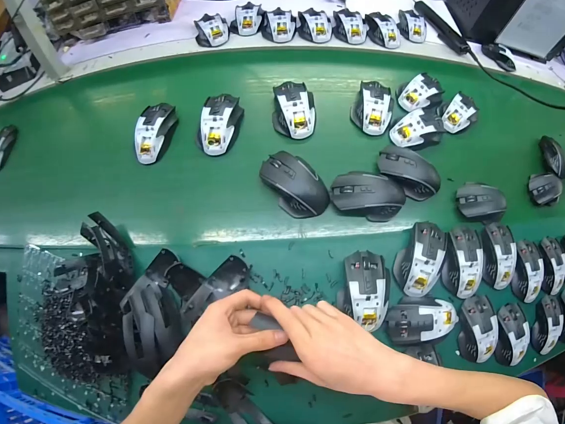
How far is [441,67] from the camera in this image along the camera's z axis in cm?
55.8

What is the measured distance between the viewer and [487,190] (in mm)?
440

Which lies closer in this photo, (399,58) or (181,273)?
(181,273)

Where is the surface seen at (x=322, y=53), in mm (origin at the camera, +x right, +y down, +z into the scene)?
(74, -344, 589)

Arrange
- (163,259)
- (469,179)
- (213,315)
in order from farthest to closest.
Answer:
(469,179) → (163,259) → (213,315)

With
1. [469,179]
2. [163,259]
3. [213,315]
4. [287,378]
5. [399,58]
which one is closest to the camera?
[213,315]

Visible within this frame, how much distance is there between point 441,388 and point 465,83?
2.054ft

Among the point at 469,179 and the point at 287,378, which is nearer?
the point at 287,378

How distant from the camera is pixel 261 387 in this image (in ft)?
1.259

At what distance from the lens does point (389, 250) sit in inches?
17.61

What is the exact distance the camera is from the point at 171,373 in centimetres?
26.3

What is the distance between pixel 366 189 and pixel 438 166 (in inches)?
6.77

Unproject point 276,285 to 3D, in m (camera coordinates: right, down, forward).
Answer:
(-0.010, 0.105, 0.429)

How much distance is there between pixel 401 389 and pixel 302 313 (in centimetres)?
13.3

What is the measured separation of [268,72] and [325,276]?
40.0 centimetres

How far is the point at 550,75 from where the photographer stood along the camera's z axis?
1.886 ft

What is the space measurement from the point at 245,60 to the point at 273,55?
0.060 metres

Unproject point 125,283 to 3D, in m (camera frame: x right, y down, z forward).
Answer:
(-0.238, 0.103, 0.397)

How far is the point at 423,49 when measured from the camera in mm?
561

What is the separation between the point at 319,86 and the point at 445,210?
32.7cm

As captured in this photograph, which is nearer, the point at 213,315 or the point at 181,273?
the point at 213,315

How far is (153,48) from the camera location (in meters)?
0.576

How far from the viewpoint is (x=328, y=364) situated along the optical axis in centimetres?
26.5
